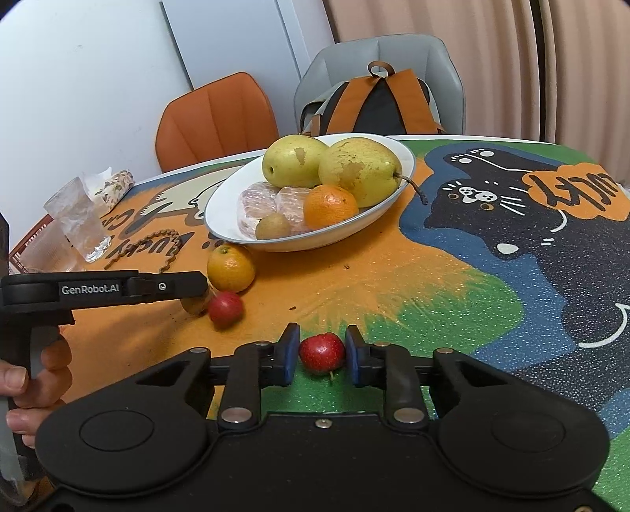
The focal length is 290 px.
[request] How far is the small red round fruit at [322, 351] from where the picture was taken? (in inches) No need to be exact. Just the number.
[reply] 5
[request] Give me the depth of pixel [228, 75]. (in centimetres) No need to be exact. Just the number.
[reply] 95
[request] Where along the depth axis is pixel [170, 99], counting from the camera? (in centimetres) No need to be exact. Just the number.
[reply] 96
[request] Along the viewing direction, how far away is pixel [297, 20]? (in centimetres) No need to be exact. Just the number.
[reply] 77
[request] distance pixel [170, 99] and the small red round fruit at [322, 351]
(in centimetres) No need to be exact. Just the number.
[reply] 126
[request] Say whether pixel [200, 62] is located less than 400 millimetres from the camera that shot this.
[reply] no
